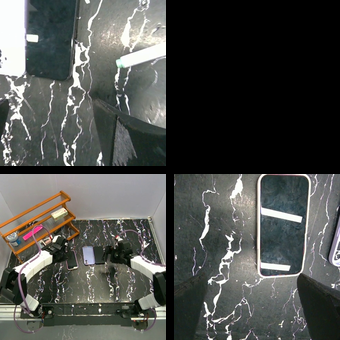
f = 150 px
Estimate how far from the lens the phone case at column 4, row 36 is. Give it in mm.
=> 219 mm
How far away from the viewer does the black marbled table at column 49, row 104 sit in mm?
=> 222 mm
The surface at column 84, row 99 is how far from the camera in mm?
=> 205 mm
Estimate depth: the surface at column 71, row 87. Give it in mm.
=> 207 mm
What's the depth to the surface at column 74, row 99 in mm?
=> 209 mm
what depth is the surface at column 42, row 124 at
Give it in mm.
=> 232 mm
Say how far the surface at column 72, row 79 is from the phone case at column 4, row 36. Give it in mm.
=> 129 mm
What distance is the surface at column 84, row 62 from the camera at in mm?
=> 196 mm
